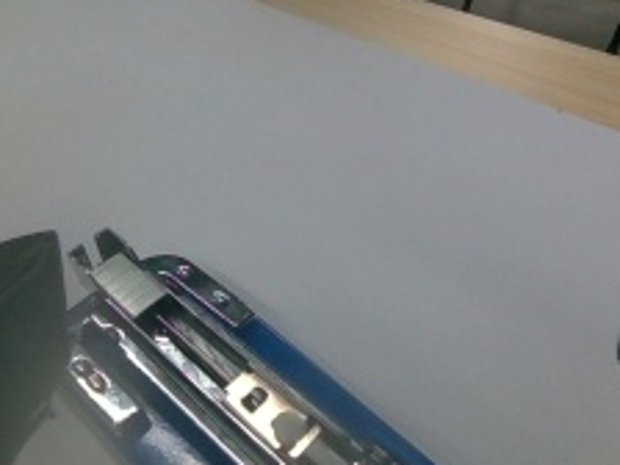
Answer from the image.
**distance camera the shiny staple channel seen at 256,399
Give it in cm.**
Around 14.7 cm.

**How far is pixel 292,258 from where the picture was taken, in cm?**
22.1 cm.

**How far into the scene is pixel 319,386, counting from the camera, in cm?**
Depth: 17.2 cm.

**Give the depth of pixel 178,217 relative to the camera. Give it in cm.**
The camera is 24.0 cm from pixel 178,217.

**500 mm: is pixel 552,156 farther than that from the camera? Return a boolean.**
false

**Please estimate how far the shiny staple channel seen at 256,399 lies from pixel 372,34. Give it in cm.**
Just about 29.3 cm.

